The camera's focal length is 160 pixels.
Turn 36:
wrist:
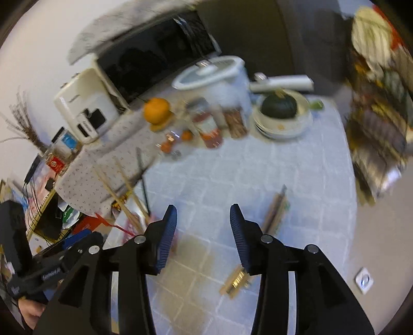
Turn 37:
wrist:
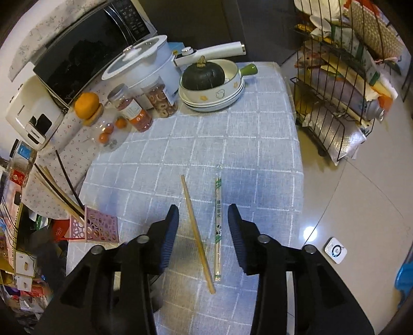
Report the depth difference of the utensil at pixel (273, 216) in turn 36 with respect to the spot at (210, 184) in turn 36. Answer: -11.2 cm
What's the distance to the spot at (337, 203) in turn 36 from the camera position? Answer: 23.8 cm
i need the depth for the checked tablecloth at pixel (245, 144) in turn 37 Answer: 31.5 cm
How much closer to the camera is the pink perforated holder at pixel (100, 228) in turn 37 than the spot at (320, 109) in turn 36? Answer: 5.0 cm
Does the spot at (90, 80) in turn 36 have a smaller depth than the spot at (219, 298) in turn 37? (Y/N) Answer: N
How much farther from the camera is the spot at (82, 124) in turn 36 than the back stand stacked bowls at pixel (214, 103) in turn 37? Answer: 11.8 cm
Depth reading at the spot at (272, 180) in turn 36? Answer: 33.8 cm
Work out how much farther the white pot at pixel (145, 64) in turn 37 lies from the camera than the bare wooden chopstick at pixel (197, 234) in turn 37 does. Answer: 5.3 cm
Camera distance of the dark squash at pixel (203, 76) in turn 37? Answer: 30.6 cm
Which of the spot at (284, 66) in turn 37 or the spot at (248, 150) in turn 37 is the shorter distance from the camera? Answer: The spot at (248, 150) in turn 37
